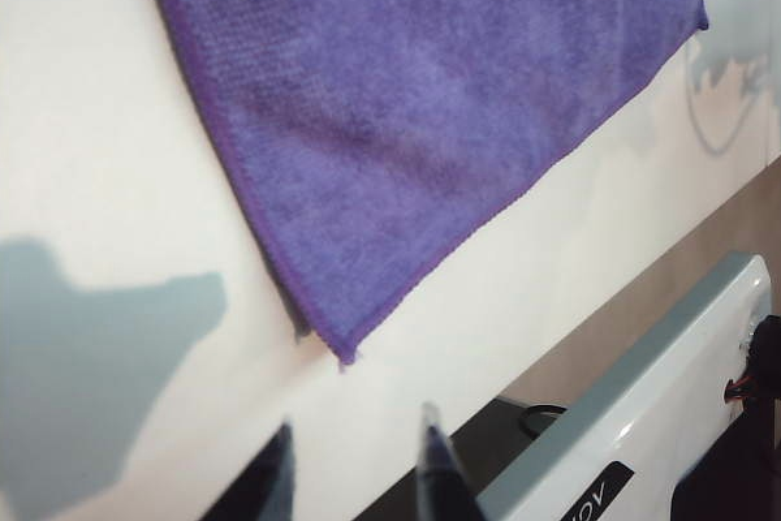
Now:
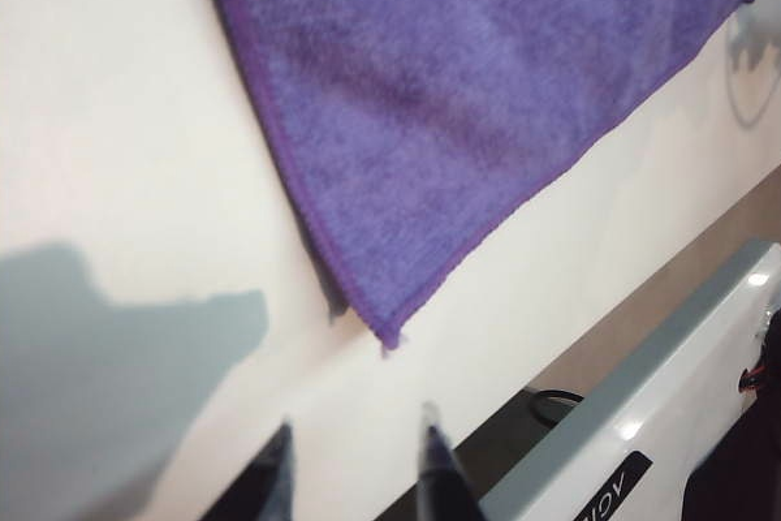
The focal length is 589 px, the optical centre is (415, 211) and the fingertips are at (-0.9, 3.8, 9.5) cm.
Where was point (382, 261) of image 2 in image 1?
[341, 285]
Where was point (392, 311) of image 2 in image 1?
[350, 331]
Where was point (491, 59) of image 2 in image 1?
[439, 99]
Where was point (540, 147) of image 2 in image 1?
[494, 175]
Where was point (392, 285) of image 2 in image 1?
[351, 307]
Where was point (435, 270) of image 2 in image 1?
[392, 291]
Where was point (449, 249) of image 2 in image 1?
[407, 272]
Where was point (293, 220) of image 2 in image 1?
[257, 251]
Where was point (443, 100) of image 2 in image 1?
[393, 139]
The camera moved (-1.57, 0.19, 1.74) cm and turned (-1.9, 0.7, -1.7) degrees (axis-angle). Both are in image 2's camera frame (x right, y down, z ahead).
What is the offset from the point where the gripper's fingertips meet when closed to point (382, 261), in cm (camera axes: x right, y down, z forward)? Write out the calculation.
Same point in image 1: (341, 285)
Lens distortion: small
With the camera's turn undone = (341, 285) rotated by (1.9, -0.7, 1.7) degrees = (332, 263)
Parallax in x = 332 - 382 = -50 px
Pixels from centre = 332 - 415 = -83 px
Depth = (focal length * move right - pixels from centre * move ahead) / parallax = (589 * (-1.57) - (-83) * 1.74) / (-50) = (-924.73 - (-144.42)) / (-50) = -780.31 / (-50) = 15.6 cm
Right of the camera = (x - centre x) * depth / focal length = (382 - 415) * 15.6 / 589 = -0.9 cm
Down from the camera = (y - centre y) * depth / focal length = (261 - 211) * 15.6 / 589 = 1.3 cm
Offset = (right, down, depth) - fingertips = (-0.9, 1.3, 15.6) - (-0.9, 3.8, 9.5) = (0.0, -2.5, 6.1) cm
If I closed now, would that point be between the fingertips? no
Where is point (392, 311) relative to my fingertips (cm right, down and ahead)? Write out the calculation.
Same point in image 1: (350, 331)
Lens distortion: small
With the camera's turn undone = (350, 331) rotated by (1.9, -0.7, 1.7) degrees = (340, 309)
Parallax in x = 340 - 392 = -52 px
Pixels from centre = 340 - 415 = -75 px
Depth = (focal length * move right - pixels from centre * move ahead) / parallax = (589 * (-1.57) - (-75) * 1.74) / (-52) = (-924.73 - (-130.5)) / (-52) = -794.23 / (-52) = 15.3 cm
Right of the camera = (x - centre x) * depth / focal length = (392 - 415) * 15.3 / 589 = -0.6 cm
Down from the camera = (y - centre y) * depth / focal length = (311 - 211) * 15.3 / 589 = 2.6 cm
Offset = (right, down, depth) - fingertips = (-0.6, 2.6, 15.3) - (-0.9, 3.8, 9.5) = (0.3, -1.2, 5.8) cm
If I closed now, would that point be between the fingertips? no
